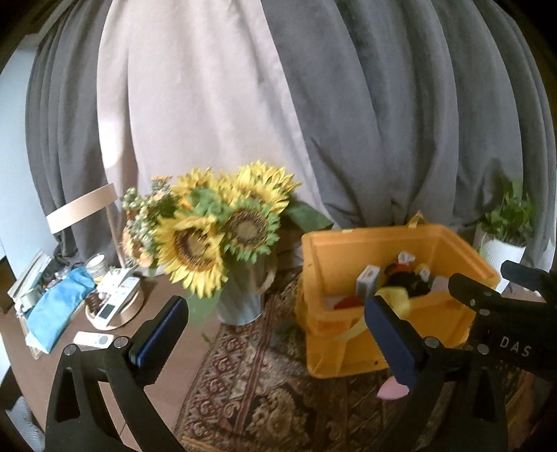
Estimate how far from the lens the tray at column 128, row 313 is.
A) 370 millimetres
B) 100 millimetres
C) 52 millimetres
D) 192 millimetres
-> A
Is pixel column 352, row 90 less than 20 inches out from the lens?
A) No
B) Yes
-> B
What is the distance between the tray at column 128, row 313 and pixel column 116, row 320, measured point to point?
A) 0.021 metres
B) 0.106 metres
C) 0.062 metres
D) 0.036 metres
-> D
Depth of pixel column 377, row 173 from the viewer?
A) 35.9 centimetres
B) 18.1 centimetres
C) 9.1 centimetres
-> A
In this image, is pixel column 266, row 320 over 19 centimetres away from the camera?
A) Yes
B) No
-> A
